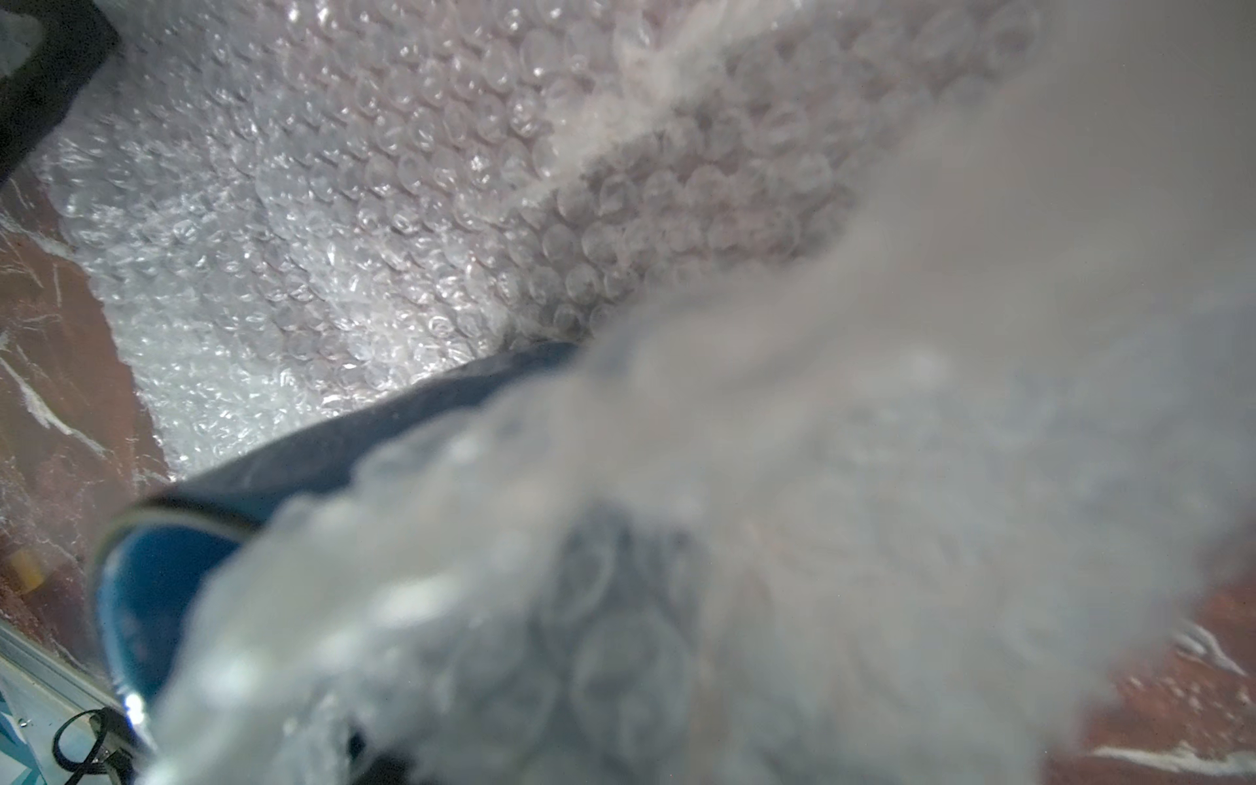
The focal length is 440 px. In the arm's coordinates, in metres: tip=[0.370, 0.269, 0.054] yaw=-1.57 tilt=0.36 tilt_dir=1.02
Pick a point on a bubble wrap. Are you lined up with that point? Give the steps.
Bubble wrap: at (337, 216)
Where the gripper would land: (662, 528)
Offset right in the image ≈ -0.106 m
Offset up in the image ≈ 0.084 m
Image right, in the arm's axes = (cos(yaw), sin(yaw)) = (cos(-1.57), sin(-1.57)) = (0.001, -1.000)
Image up, in the arm's axes = (-sin(yaw), cos(yaw)) = (1.000, 0.001)
Move = offset right × image right + offset up × image up = -0.106 × (0.001, -1.000) + 0.084 × (1.000, 0.001) = (0.084, 0.106) m
New position = tip + move = (0.370, 0.269) + (0.084, 0.106) = (0.454, 0.375) m
Distance to move = √(0.084² + 0.106²) = 0.135 m
Lined up (within 0.02 m)? 0.135 ≥ 0.02, so no
